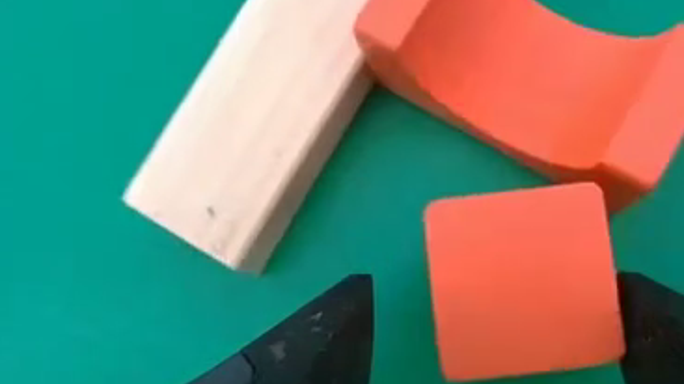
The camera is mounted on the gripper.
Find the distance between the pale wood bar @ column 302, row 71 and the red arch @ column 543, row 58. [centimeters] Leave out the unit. 5.1
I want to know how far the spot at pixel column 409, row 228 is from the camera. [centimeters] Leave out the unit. 13.7
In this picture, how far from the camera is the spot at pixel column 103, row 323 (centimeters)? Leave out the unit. 15.0
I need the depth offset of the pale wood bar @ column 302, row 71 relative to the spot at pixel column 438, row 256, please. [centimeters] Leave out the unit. 3.5
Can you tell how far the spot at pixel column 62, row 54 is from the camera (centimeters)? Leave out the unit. 16.7
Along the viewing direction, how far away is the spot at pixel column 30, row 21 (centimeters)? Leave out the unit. 17.1
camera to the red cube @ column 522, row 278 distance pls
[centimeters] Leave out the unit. 9.4
